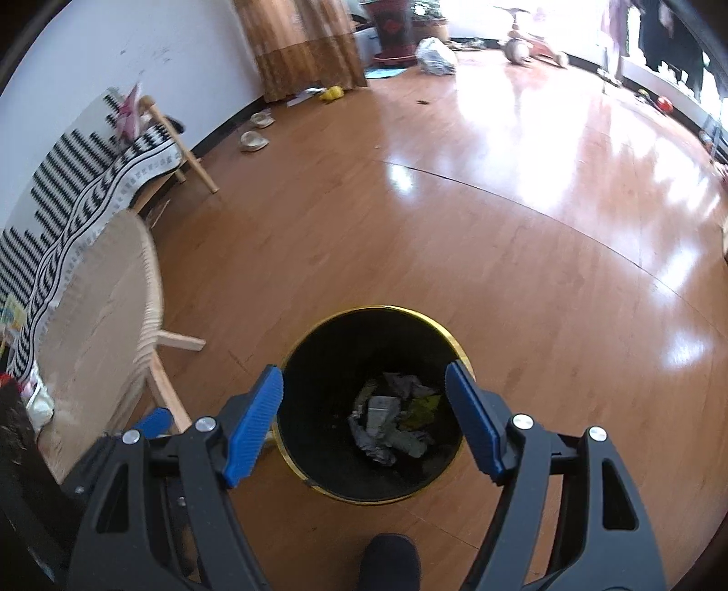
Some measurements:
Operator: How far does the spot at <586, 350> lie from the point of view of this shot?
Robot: It's about 45.3 cm away.
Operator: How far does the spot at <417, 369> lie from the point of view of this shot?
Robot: It's about 45.8 cm away.
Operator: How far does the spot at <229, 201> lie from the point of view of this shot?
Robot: It's about 106.3 cm away.
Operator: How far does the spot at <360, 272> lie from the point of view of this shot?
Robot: It's about 69.2 cm away.
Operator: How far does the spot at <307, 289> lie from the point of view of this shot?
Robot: It's about 71.2 cm away.
